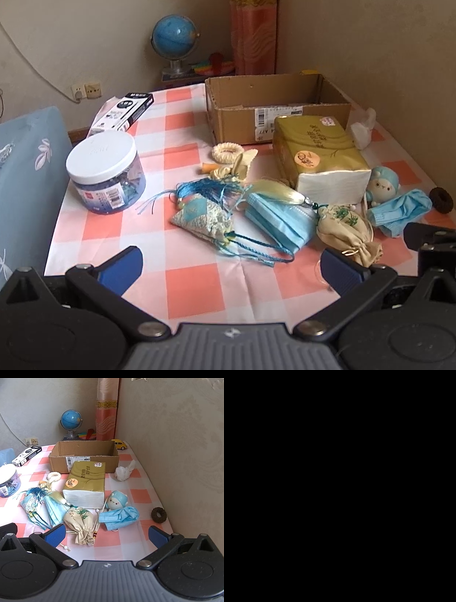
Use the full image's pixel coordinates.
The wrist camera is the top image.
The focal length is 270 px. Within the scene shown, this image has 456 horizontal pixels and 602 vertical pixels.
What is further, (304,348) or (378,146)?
(378,146)

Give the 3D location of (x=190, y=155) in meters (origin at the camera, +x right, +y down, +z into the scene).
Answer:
(-0.058, -0.046, 0.423)

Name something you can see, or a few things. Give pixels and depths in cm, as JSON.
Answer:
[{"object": "cream scrunchie", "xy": [225, 153], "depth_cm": 41.9}, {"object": "small plush", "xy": [383, 185], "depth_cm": 30.4}, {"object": "gold tissue pack", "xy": [319, 158], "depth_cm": 30.7}, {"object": "black-and-white carton", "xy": [123, 113], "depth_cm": 50.6}, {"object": "white-lidded jar", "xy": [105, 172], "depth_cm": 29.9}, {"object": "crumpled blue mask", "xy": [400, 209], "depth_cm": 27.9}]

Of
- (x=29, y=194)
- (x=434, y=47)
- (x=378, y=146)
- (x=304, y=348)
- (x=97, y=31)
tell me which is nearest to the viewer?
(x=304, y=348)

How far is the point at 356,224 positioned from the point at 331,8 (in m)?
0.57

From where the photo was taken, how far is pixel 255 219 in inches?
12.37

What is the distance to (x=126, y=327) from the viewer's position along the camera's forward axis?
6.1cm

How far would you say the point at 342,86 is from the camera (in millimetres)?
603

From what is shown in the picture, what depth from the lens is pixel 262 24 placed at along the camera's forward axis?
0.88 m

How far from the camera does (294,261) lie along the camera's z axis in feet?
0.91

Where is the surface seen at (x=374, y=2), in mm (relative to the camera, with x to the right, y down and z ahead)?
(291, -366, 393)

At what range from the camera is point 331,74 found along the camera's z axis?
2.100ft

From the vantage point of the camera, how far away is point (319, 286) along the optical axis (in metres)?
0.25

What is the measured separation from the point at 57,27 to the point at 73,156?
4.019ft

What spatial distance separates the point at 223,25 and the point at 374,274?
56.11 inches

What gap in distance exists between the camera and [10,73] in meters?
1.07

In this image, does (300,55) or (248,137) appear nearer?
(248,137)

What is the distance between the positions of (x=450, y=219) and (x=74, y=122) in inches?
67.24
